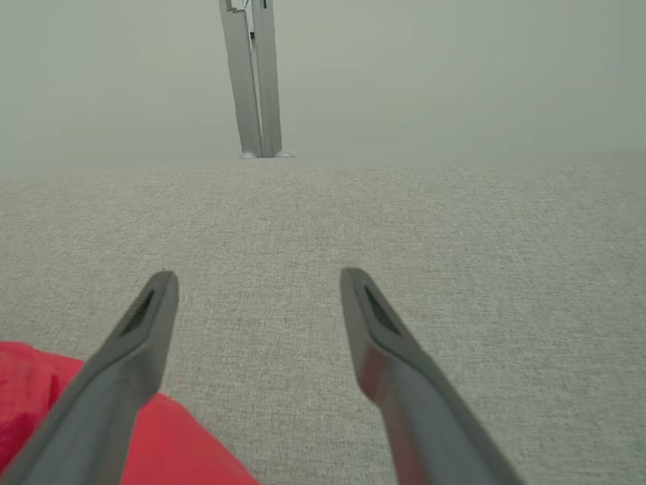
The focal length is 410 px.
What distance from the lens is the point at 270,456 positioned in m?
0.18

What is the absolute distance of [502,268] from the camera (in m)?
0.28

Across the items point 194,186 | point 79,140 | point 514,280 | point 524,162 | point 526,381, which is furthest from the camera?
point 79,140

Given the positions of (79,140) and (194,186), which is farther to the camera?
(79,140)

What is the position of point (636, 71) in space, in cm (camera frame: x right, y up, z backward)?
(42.8, 23.6, -63.8)

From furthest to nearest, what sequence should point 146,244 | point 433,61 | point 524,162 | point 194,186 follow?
point 433,61, point 524,162, point 194,186, point 146,244

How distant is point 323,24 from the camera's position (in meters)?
0.60

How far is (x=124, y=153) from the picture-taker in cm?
73.2

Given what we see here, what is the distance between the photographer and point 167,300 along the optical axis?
0.310 ft

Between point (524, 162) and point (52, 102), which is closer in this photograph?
point (524, 162)

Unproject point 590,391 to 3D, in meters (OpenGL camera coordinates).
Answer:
(0.122, -0.069, -0.210)

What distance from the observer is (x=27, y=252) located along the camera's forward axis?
288 millimetres

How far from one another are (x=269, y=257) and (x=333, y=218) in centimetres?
6.7

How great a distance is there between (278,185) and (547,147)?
0.52 metres

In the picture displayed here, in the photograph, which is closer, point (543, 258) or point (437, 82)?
point (543, 258)

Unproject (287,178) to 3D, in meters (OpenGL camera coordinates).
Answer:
(-0.033, 0.060, -0.385)

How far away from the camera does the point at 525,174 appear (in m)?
0.38

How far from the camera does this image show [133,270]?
270mm

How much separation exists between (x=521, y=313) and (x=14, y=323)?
0.31 metres

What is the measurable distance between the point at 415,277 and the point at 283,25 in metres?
0.49

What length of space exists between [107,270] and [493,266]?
258mm

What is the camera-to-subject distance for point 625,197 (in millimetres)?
349

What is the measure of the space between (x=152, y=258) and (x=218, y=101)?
1.538 feet
